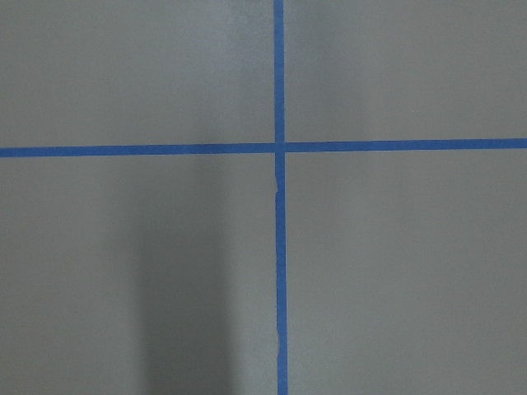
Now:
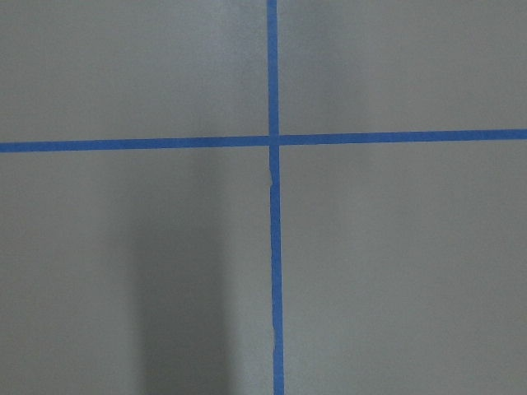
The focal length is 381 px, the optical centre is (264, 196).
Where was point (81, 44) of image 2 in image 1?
[89, 50]
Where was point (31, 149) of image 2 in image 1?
[39, 154]
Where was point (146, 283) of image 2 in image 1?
[152, 288]
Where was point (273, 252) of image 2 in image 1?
[278, 257]
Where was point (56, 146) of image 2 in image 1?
[64, 152]
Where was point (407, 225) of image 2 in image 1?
[410, 232]
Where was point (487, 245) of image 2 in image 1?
[488, 252]
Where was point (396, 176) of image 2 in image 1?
[399, 184]
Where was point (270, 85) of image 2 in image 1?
[276, 93]
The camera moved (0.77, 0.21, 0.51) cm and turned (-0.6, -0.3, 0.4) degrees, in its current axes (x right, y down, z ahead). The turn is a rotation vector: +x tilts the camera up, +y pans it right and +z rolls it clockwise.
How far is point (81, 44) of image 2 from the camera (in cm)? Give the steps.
Same point in image 1: (89, 50)
Lens distortion: small
Corrected for the turn = (89, 50) rotated by (0.6, 0.3, -0.4) degrees = (90, 47)
Disparity in x = 90 − 81 = 9 px, too small to triangulate
Depth by eye ≈ 38.4 cm
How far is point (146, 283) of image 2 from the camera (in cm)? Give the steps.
Same point in image 1: (152, 288)
Lens distortion: small
Corrected for the turn = (152, 288) rotated by (0.6, 0.3, -0.4) degrees = (155, 284)
Disparity in x = 155 − 146 = 9 px, too small to triangulate
Depth by eye ≈ 37.4 cm
